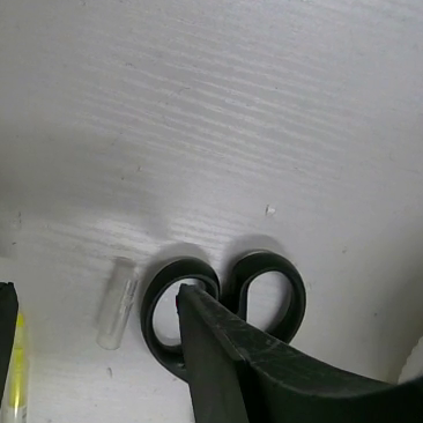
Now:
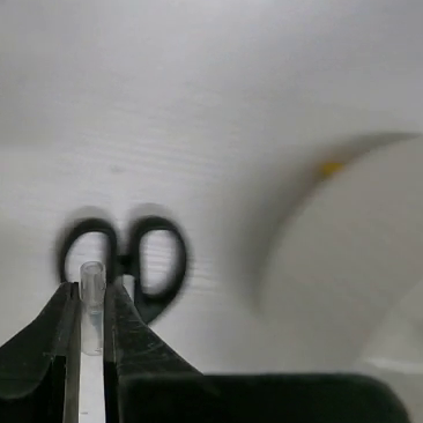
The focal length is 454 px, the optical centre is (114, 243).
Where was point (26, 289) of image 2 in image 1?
[126, 337]
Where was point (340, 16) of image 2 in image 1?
out of view
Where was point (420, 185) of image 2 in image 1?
out of view
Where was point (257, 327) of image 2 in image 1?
hidden
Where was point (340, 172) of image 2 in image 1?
out of view
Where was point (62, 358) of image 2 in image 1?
on the gripper
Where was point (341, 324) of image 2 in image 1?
out of view
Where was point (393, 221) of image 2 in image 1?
out of view
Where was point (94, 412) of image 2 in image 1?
on the gripper
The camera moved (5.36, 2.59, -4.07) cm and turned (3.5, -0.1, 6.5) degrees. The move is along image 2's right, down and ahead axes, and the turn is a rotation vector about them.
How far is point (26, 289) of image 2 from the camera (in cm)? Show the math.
Match in image 1: (126, 337)
Lens distortion: small
Without the rotation = (126, 337) rotated by (-3.5, 0.1, -6.5) degrees = (139, 364)
Disparity in x = 139 - 26 = 113 px
Pixels from centre = 139 - 114 = 25 px
Depth = (focal length × move right - pixels from centre × move ahead) / disparity = (454 × 5.36 - 25 × (-4.07)) / 113 = (2433.44 - (-101.75)) / 113 = 2535.19 / 113 = 22.4 cm
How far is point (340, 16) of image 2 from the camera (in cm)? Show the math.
Match in image 1: out of view, so can't triangulate
Estimated depth ≈ 18.5 cm
